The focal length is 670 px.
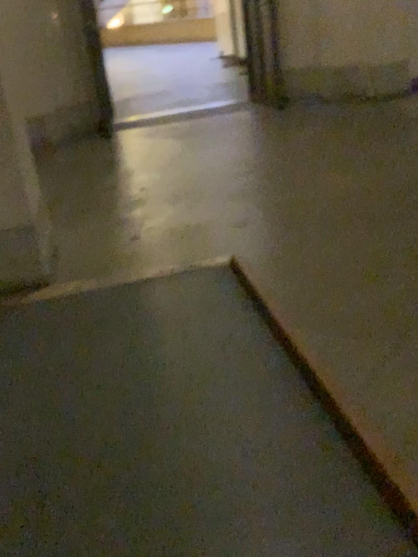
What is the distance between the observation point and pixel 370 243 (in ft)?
11.2

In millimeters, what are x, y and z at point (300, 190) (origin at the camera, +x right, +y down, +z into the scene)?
(582, -562, 4277)

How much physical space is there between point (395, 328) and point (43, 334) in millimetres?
1405

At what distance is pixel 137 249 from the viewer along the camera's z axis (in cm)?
369

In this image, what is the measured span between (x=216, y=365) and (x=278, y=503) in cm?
76

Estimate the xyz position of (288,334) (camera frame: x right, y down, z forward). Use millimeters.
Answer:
(283, 198, 2448)

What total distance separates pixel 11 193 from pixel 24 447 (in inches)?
61.4

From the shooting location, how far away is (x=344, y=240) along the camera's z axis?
3473 millimetres

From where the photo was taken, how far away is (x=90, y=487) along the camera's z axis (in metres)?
1.77

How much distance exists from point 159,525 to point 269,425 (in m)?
0.48

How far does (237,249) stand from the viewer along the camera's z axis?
3.52m

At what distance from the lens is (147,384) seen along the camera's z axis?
89.3 inches

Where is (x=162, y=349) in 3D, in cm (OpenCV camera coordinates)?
(-17, 26, 251)

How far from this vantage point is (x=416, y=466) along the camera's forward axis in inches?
77.3

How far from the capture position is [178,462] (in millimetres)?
1824

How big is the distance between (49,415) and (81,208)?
248 cm

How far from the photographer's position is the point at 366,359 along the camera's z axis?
8.10 feet

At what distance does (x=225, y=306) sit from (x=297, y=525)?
1.35m
